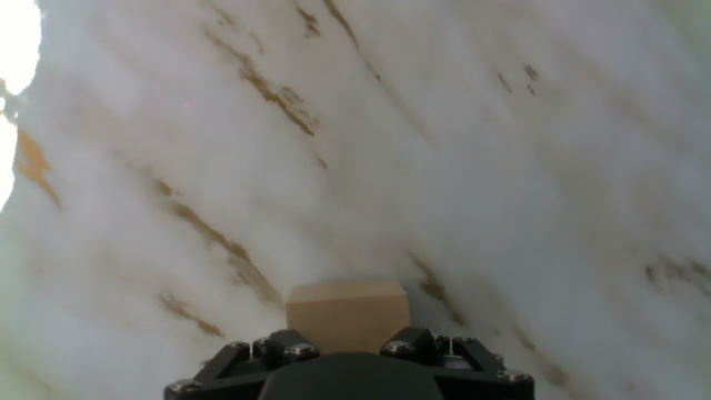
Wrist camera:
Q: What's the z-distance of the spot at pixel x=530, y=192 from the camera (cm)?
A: 30.4 centimetres.
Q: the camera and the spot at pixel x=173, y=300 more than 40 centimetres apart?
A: No.
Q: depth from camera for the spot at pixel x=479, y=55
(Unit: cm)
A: 30.2 centimetres.
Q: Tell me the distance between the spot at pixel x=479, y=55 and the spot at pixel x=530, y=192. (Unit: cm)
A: 8.8 centimetres.
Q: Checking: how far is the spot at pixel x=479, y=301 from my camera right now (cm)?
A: 30.5 centimetres.
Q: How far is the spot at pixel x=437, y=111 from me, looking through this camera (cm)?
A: 30.3 centimetres.
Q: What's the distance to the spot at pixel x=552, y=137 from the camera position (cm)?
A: 30.4 centimetres.
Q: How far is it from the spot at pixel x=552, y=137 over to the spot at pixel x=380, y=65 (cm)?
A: 11.3 centimetres.
